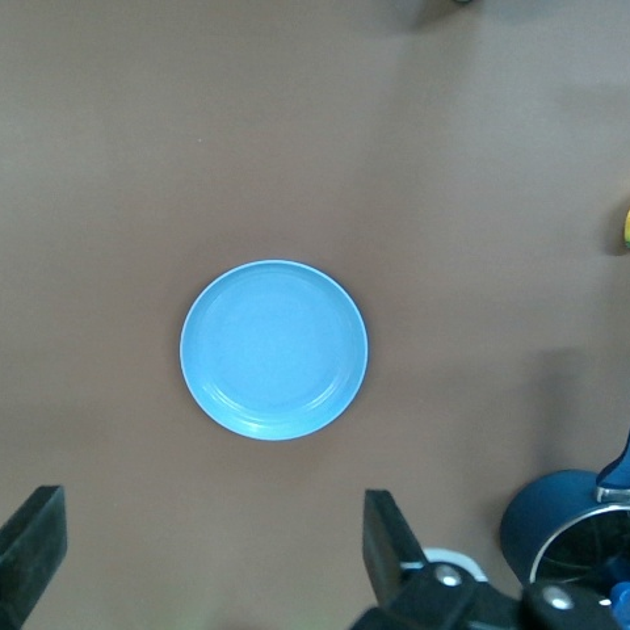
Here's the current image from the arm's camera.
Fingertips to the blue plate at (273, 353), what's the distance? Answer: about 0.397 metres
